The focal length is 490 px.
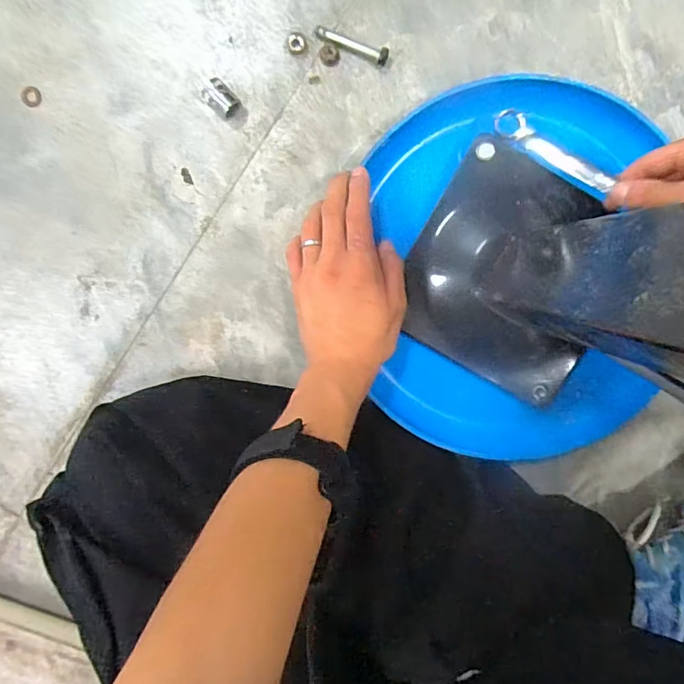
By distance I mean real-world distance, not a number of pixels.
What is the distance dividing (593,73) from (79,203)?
43.4 centimetres

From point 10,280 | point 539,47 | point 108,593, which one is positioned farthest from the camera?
point 10,280

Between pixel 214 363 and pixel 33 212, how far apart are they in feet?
0.65

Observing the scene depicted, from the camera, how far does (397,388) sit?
419 mm

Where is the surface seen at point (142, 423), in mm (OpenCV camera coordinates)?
(-139, 56, 344)

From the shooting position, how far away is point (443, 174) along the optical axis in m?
0.40

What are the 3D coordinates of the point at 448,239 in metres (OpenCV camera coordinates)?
(0.084, -0.081, 0.390)

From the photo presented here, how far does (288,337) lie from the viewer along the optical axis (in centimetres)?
43.2

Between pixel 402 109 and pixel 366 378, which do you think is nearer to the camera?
pixel 366 378

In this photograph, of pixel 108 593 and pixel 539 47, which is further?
pixel 539 47

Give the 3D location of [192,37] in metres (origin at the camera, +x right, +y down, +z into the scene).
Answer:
(-0.120, -0.245, 0.398)

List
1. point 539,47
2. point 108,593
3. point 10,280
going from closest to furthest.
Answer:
point 108,593
point 539,47
point 10,280

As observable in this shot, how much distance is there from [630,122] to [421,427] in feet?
0.93

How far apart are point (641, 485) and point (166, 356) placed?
17.20 inches

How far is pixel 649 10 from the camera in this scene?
0.39 meters

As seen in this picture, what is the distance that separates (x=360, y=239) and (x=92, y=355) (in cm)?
26.1

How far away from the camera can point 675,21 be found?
387 mm

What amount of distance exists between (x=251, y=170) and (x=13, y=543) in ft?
1.34

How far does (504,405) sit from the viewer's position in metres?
0.42

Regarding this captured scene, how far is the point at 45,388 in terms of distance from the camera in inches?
17.40

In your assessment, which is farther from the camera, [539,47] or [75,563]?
[539,47]

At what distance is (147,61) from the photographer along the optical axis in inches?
15.88

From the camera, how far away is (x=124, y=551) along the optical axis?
316 millimetres
